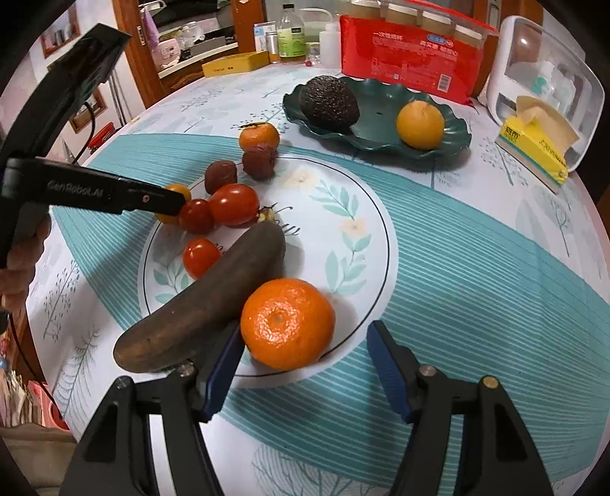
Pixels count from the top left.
Q1. depth check: the point at x=254, y=231 vs the point at x=265, y=324, which is farther
A1. point at x=254, y=231

Q2. What is the distance between the point at x=254, y=231 and the point at x=389, y=300, measured point to point? Answer in centimetres. Roughly is fine. Leave out the unit.
A2. 9

Q3. Which is the more faraway one, the point at x=389, y=300 or the point at x=209, y=337?
A3. point at x=389, y=300

